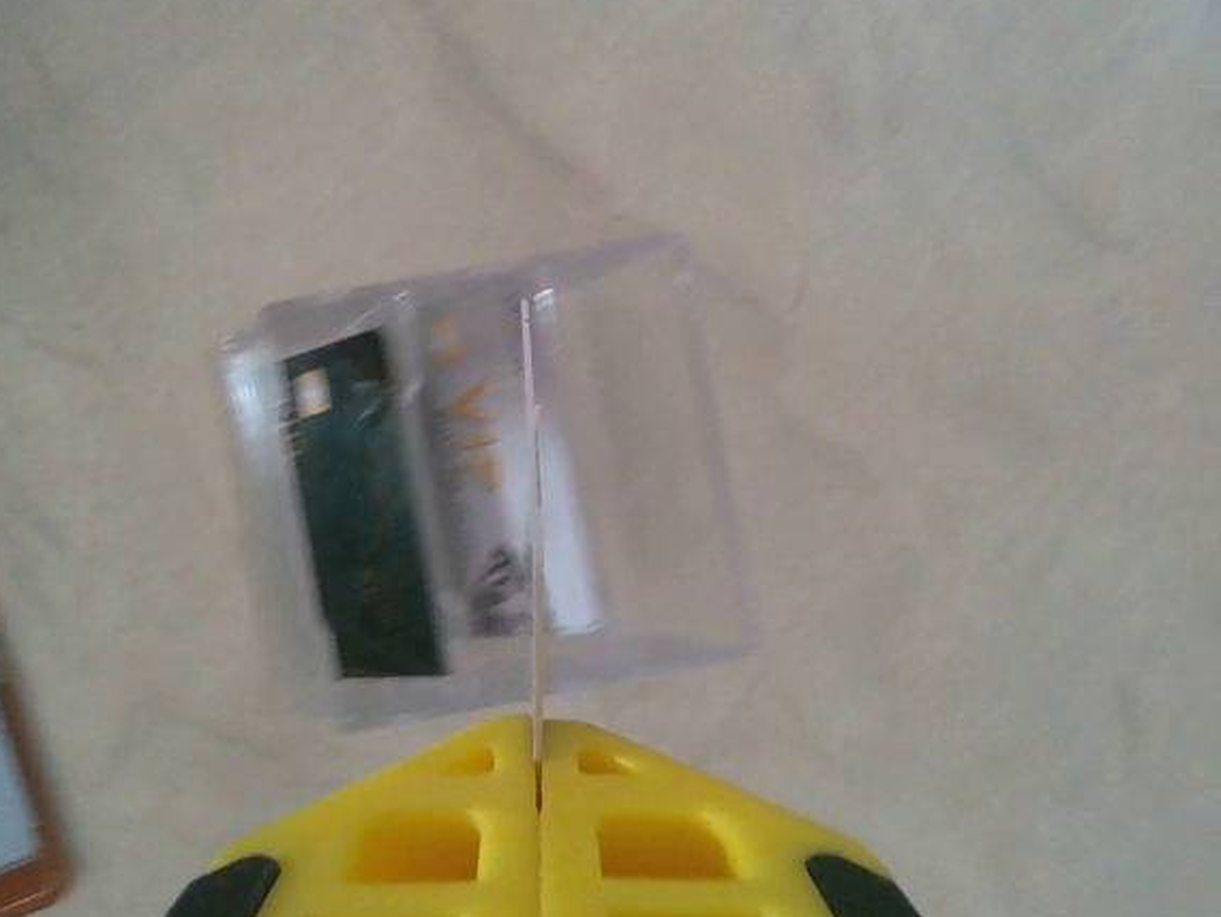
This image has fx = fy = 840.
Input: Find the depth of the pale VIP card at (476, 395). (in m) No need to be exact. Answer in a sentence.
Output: Seen from the camera, the pale VIP card at (476, 395) lies at a depth of 0.21 m.
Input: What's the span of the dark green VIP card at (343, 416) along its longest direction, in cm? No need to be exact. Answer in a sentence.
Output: A ruler laid along the dark green VIP card at (343, 416) would read about 8 cm.
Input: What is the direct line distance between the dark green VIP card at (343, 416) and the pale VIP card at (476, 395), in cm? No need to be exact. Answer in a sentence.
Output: distance from the dark green VIP card at (343, 416) to the pale VIP card at (476, 395) is roughly 3 cm
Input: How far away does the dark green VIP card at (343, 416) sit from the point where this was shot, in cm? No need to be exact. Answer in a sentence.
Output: The dark green VIP card at (343, 416) appears at a camera distance of 21 cm.
